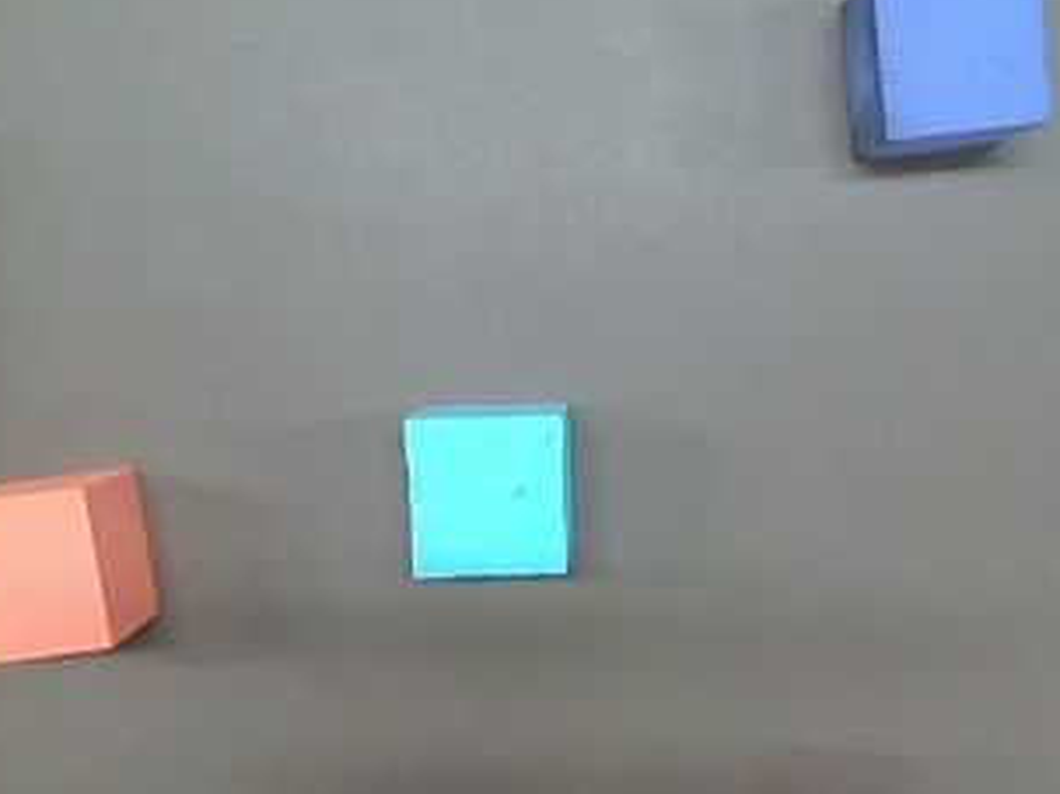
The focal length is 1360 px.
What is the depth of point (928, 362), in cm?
54.9
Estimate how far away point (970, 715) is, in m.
0.575
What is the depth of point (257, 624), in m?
0.569
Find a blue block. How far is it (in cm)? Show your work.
Pixel: (942, 40)
Edge pixels: (848, 68), (1043, 43)
Apparent size = √((1043 − 848)² + (68 − 43)²) = 197 px
Actual size ≈ 6.9 cm
Distance from the camera = focal length × actual size ÷ apparent size = 1360 × 6.9 ÷ 197 = 47.6 cm
